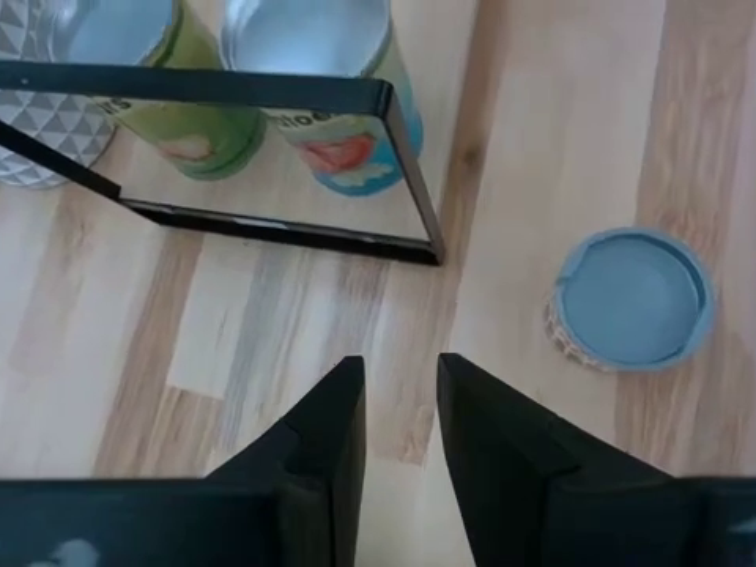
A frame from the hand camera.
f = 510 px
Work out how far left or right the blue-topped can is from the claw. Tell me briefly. Roughly 11.6cm to the right for the blue-topped can.
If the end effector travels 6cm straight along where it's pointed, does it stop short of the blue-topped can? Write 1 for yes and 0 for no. 1
